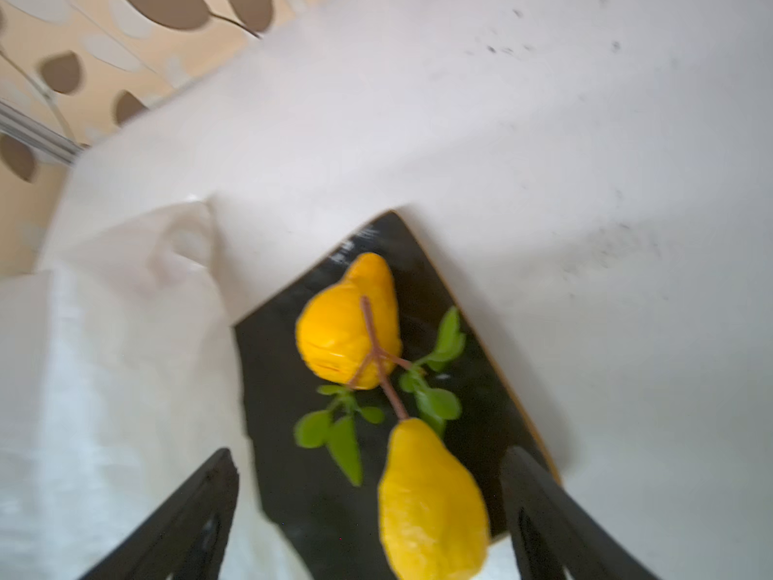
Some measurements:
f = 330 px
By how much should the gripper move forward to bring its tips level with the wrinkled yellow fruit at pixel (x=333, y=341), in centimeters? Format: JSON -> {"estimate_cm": 9.1}
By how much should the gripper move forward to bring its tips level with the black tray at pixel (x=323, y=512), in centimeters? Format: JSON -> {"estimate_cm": 6.8}
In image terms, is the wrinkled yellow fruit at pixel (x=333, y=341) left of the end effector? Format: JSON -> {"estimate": true}
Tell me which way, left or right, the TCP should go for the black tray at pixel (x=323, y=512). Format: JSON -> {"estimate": "left"}
